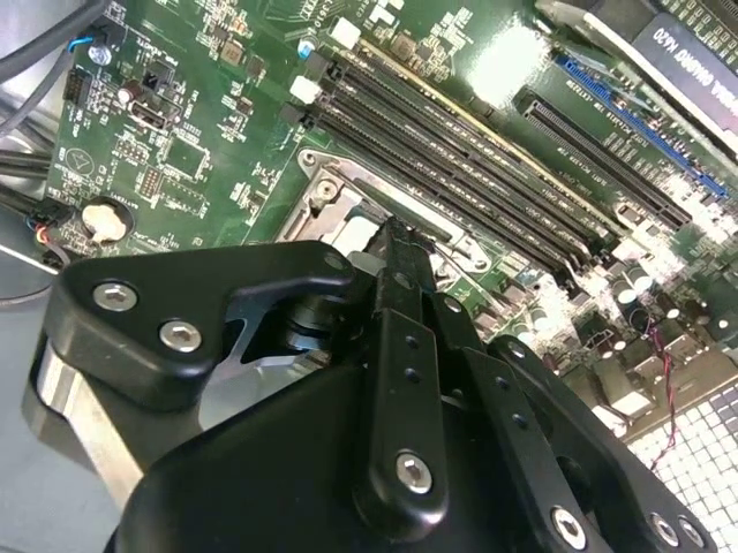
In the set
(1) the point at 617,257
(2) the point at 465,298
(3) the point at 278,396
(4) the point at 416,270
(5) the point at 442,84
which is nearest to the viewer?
(3) the point at 278,396

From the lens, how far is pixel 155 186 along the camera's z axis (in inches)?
8.07

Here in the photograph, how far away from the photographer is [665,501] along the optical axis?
0.08 metres

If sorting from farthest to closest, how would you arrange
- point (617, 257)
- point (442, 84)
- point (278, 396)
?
point (617, 257) > point (442, 84) > point (278, 396)

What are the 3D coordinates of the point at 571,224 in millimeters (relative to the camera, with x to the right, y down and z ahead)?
(89, -22, 198)

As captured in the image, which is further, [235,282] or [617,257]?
[617,257]

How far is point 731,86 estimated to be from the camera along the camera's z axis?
0.10 m

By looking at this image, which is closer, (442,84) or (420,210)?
(442,84)

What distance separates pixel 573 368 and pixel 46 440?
249 mm

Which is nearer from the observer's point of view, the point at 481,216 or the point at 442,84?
the point at 442,84

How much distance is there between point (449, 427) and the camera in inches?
3.35

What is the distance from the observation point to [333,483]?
0.06m

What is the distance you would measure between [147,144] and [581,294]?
200mm

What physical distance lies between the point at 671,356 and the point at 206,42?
254 millimetres

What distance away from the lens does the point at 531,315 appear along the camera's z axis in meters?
0.23

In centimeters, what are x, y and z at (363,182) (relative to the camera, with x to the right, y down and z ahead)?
(-0.1, -3.9, 19.6)

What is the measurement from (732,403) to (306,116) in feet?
0.73

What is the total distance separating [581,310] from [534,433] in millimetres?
171

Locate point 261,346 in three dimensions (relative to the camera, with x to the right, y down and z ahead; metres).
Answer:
(-0.024, 0.016, 0.103)

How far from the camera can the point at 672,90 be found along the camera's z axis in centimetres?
10.5

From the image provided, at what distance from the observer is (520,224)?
0.659ft

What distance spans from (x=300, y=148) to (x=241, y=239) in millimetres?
56

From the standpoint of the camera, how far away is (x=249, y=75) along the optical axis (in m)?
0.17
